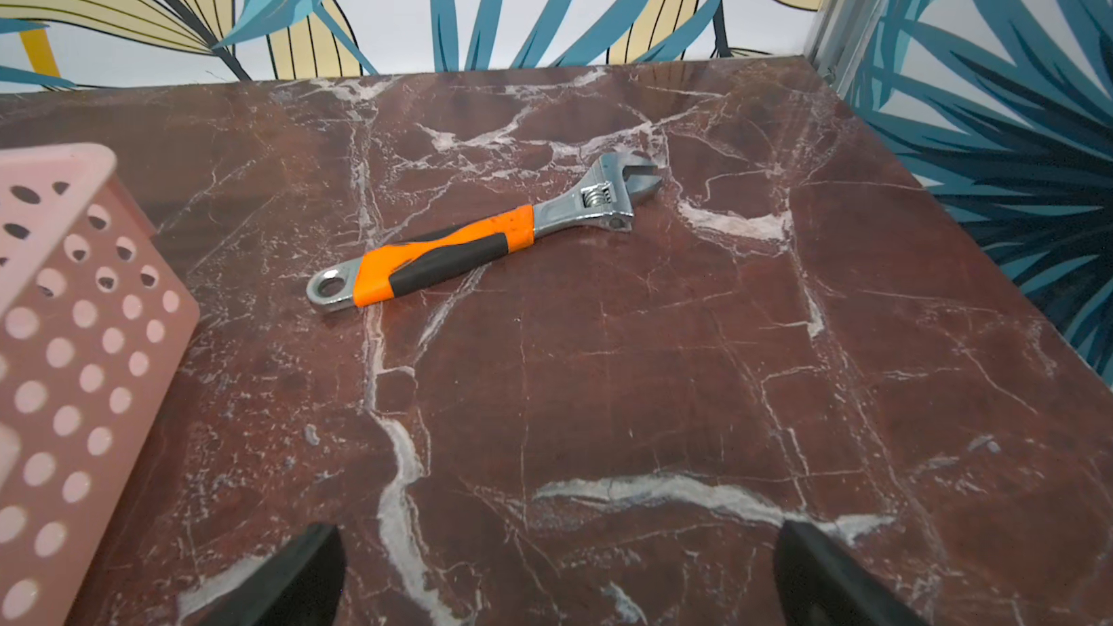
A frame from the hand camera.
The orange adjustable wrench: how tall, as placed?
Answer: 1.5 cm
